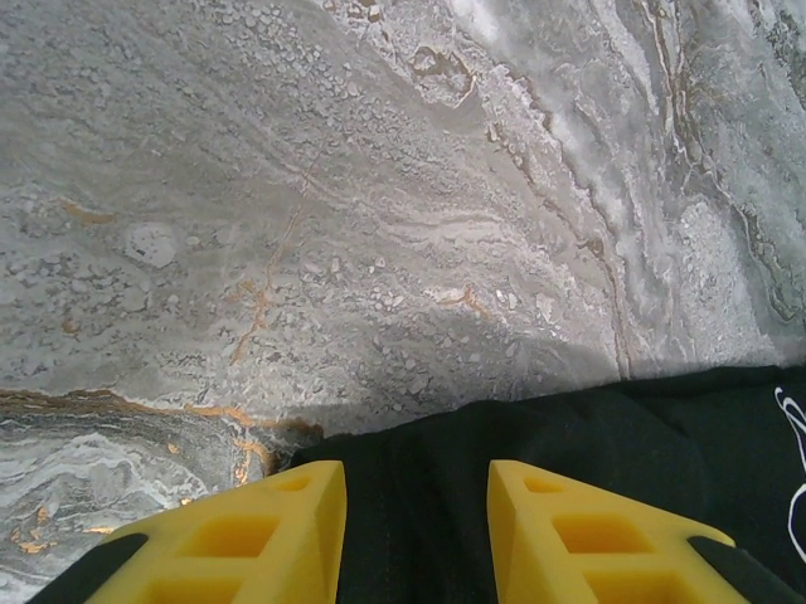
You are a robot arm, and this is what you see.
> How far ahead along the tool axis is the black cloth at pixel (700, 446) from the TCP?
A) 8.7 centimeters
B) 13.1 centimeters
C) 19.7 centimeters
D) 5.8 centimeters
A
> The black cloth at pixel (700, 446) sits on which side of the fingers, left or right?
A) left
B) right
B
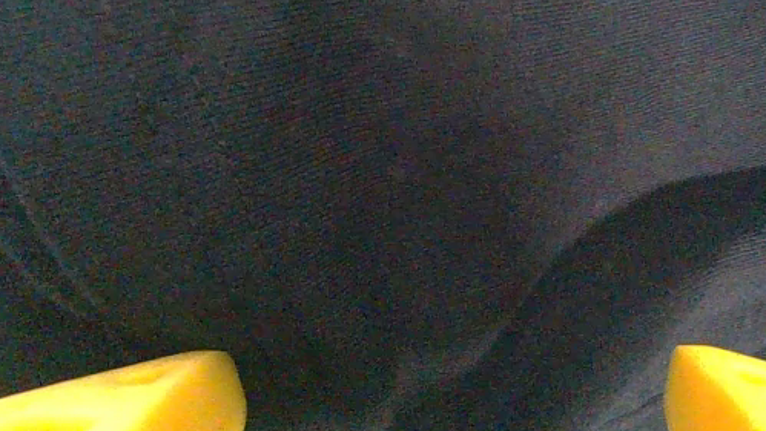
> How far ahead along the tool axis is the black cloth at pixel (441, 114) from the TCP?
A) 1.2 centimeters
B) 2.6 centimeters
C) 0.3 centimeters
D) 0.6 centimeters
B
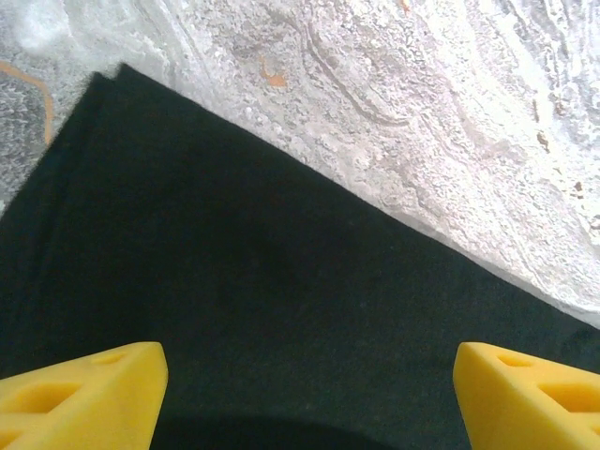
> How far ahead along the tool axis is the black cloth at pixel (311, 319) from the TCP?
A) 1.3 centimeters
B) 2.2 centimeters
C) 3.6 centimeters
C
